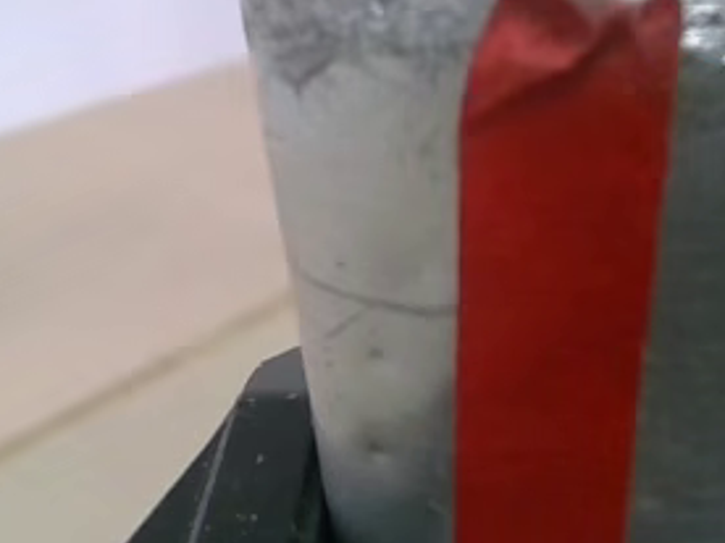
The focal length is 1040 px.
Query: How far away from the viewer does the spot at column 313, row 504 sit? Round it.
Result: roughly 7 centimetres
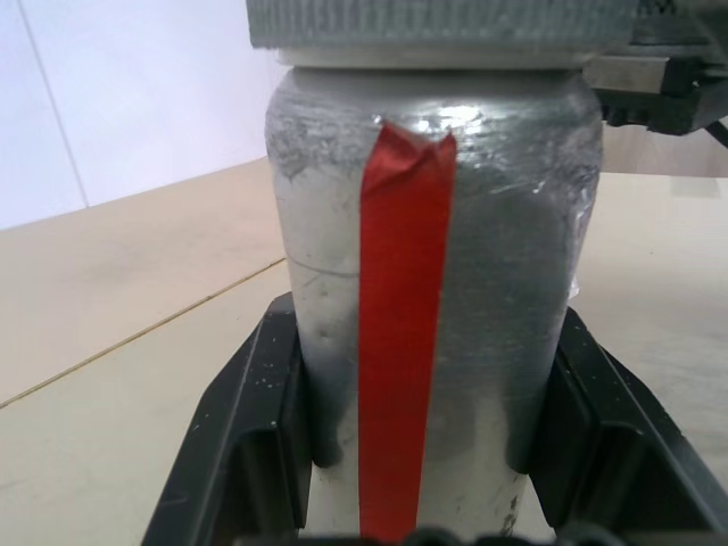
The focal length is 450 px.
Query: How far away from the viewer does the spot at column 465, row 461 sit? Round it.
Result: roughly 7 centimetres
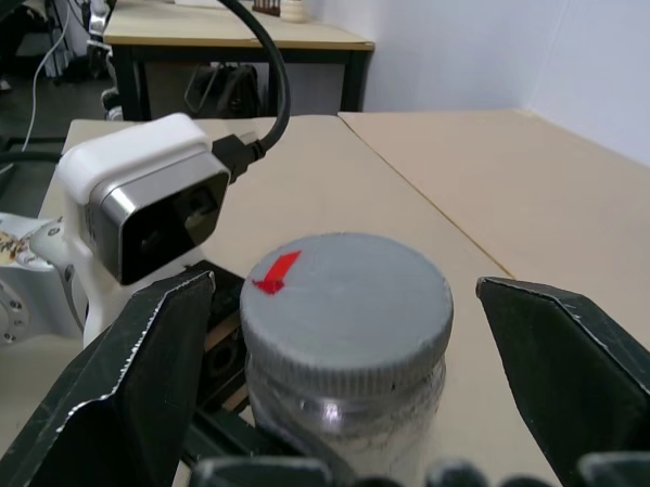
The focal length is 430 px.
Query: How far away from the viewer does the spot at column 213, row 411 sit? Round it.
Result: roughly 14 centimetres
